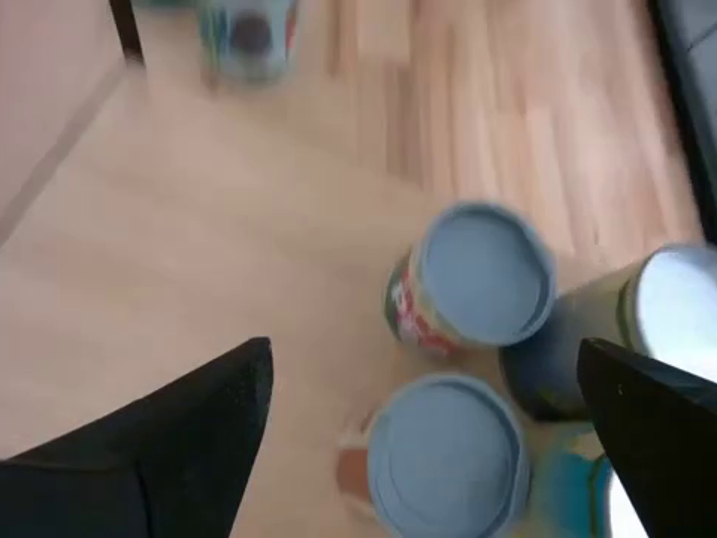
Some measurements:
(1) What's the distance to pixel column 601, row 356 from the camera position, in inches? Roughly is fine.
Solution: 4 inches
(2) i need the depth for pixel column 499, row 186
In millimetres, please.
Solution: 346 millimetres
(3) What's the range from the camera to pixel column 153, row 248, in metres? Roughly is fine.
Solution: 0.22 metres
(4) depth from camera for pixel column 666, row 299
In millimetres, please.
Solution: 169 millimetres
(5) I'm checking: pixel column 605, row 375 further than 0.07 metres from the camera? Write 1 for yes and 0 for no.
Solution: 1
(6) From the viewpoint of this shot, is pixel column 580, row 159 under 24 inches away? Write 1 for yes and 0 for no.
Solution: 1
